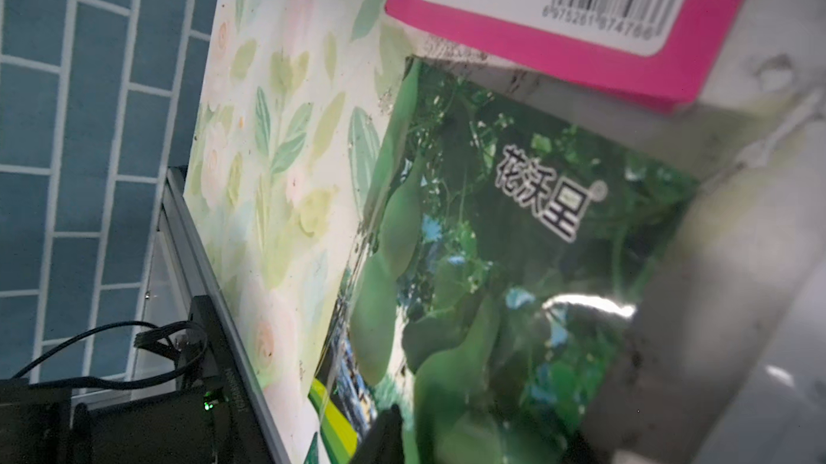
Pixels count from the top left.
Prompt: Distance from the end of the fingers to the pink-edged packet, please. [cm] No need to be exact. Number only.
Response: 8

